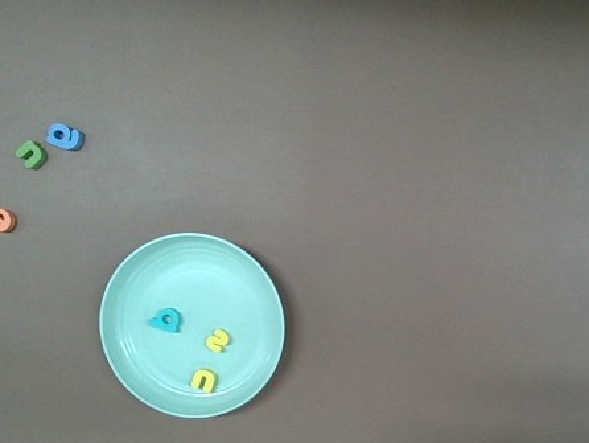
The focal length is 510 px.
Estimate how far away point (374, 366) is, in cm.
56.6
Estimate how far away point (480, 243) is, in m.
0.551
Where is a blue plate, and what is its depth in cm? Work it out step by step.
Location: (202, 277)
Edges: (125, 258), (258, 391)
Span in pixels = √((258 - 125)² + (391 - 258)²) = 188 px
True span ≈ 19.8 cm
Distance from the camera = focal length × true span / span in pixels = 510 × 19.8 / 188 = 53.7 cm
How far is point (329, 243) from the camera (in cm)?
55.4
